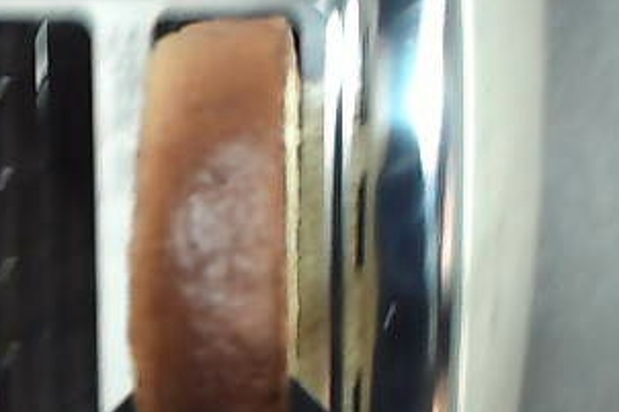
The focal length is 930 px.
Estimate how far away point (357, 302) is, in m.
0.207
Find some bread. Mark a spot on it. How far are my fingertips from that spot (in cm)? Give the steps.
Where the fingertips would meet: at (217, 379), depth ≈ 13.3 cm
Bread: at (214, 292), depth ≈ 9.1 cm
Forward = object depth - fingertip depth = 9.1 - 13.3 = -4.2 cm
Right of the fingertips ≈ 0.0 cm
Down from the fingertips ≈ -1.7 cm
Distance = √(forward² + right² + down²) = √((-4.2)² + 0.0² + (-1.7)²) = 4.5 cm
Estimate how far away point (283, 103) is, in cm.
9.8
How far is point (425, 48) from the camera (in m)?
0.194
